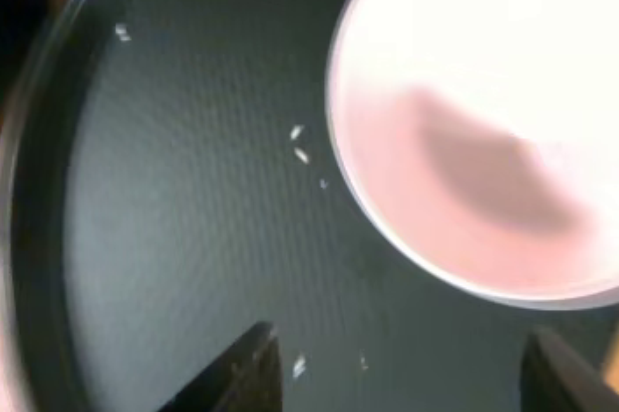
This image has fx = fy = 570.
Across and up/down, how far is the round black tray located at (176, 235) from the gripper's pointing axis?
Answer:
Move the gripper 9.7 centimetres to the left and 7.2 centimetres down.
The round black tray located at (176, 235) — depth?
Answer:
It's about 25.4 centimetres away.
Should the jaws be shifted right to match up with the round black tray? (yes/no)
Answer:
no
